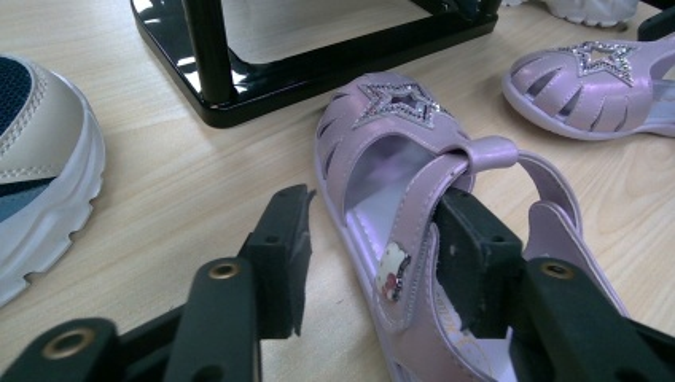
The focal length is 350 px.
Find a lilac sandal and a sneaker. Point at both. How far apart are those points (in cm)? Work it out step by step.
Lilac sandal: at (589, 89), depth ≈ 19.7 cm
Sneaker: at (53, 150), depth ≈ 13.2 cm
Difference across the image ≈ 25.9 cm
Depth difference = 19.7 - 13.2 = 6.5 cm
Straight-line distance = sqrt(difference across the image^2 + depth difference^2) = sqrt(25.9^2 + 6.5^2) = 26.7 cm
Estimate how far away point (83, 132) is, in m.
0.146
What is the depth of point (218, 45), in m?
0.164
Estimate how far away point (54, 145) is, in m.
0.133
